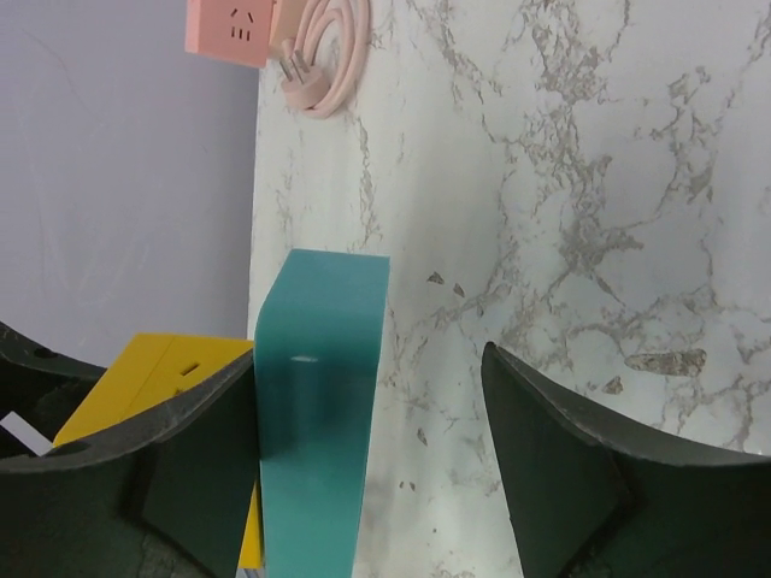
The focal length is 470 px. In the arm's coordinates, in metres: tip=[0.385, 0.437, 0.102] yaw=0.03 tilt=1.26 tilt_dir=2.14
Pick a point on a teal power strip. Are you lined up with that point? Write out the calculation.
Teal power strip: pixel (319, 324)
Spot straight below the gripper: (553, 348)
Offset right in the image: about 0.021 m (measured parallel to the ground, though from here the point appears left of the landing spot)
Offset up in the image: about 0.009 m
Image right, in the arm's axes = (cos(yaw), sin(yaw)) = (cos(0.03), sin(0.03)) = (1.000, 0.030)
Image up, in the arm's axes = (-sin(yaw), cos(yaw)) = (-0.030, 1.000)
Move = offset right * image right + offset up * image up = 0.021 * (1.000, 0.030) + 0.009 * (-0.030, 1.000) = (0.021, 0.010) m
New position = tip + move = (0.385, 0.437) + (0.021, 0.010) = (0.406, 0.447) m
Length of the move = sqrt(0.021^2 + 0.010^2) = 0.023 m
Lined up (within 0.02 m)? 0.023 >= 0.02, so no
